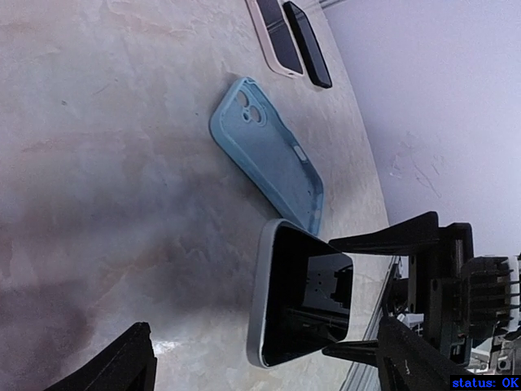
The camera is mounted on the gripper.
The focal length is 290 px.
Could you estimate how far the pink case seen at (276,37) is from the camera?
29.4 cm

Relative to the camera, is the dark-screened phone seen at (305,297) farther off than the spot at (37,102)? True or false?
True

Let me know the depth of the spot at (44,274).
8.8 cm

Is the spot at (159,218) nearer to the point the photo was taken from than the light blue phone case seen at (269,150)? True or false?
True

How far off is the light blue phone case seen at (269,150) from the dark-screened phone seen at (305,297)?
13.4 cm

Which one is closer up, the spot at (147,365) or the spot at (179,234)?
The spot at (147,365)

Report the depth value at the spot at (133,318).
11.6 cm

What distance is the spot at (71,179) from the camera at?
10.5 cm

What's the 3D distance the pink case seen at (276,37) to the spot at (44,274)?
31.3 cm

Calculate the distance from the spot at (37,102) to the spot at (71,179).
3.9 cm

